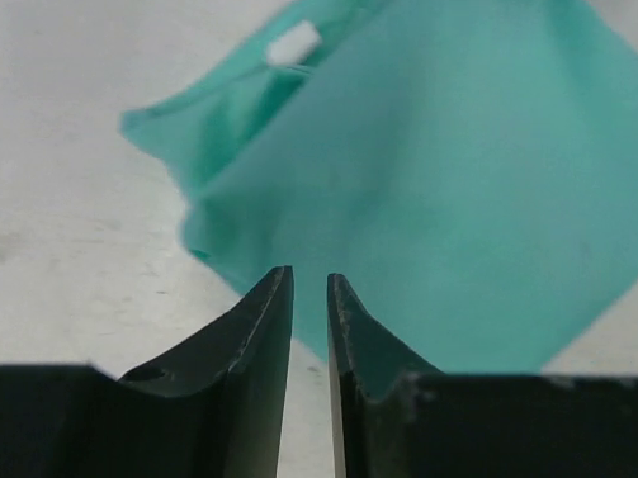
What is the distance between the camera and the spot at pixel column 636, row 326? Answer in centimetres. 29.1
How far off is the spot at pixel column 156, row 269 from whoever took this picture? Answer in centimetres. 25.7
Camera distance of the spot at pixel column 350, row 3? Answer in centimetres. 24.2
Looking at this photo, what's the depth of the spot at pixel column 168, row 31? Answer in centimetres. 23.7
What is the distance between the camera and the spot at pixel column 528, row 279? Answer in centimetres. 25.6
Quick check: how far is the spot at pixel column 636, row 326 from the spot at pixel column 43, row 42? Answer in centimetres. 35.4
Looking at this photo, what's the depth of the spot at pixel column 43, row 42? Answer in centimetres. 23.2
